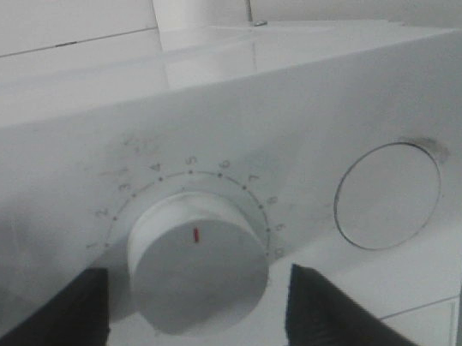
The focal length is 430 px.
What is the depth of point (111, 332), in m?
0.133
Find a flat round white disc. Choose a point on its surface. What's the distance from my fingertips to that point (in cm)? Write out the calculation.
Where the fingertips would meet: pixel (196, 299), depth ≈ 12.0 cm
Flat round white disc: pixel (388, 197), depth ≈ 13.4 cm
Ahead = object depth - fingertip depth = 13.4 - 12.0 = 1.4 cm
Right of the fingertips ≈ 6.0 cm
Down from the fingertips ≈ -2.9 cm
Distance = sqrt(ahead^2 + right^2 + down^2) = sqrt(1.4^2 + 6.0^2 + (-2.9)^2) = 6.8 cm
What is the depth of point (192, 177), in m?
0.120
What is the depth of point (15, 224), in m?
0.115
